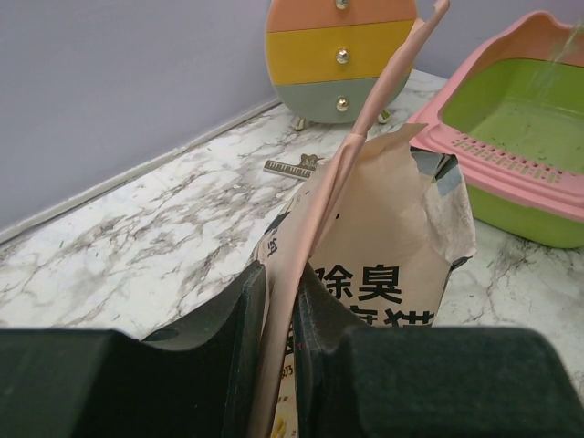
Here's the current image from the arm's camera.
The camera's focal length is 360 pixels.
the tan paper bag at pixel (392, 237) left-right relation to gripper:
right
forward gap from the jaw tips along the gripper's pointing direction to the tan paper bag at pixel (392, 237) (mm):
24
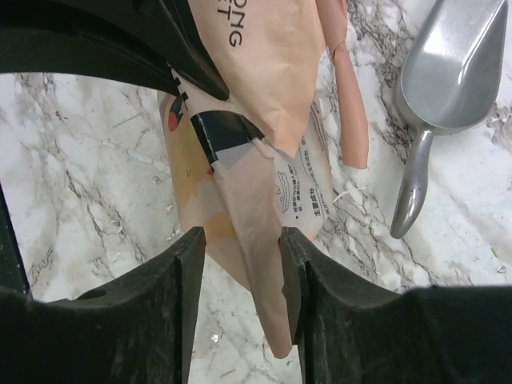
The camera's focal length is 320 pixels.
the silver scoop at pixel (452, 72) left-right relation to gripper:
right
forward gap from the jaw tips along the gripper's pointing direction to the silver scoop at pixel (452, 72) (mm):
193
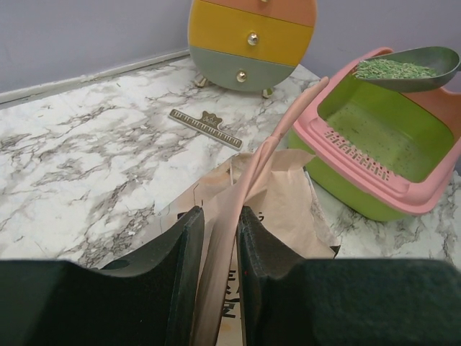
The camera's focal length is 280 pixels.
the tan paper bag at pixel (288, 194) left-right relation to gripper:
right
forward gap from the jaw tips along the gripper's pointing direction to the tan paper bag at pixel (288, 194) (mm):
28
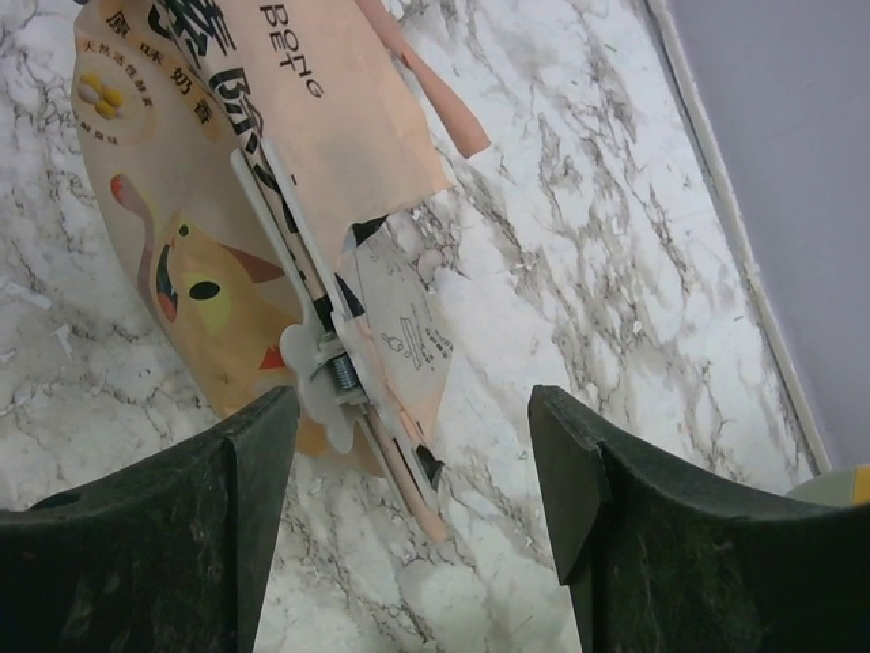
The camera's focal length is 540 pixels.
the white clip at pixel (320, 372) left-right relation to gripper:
left
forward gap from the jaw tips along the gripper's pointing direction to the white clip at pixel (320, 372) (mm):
16
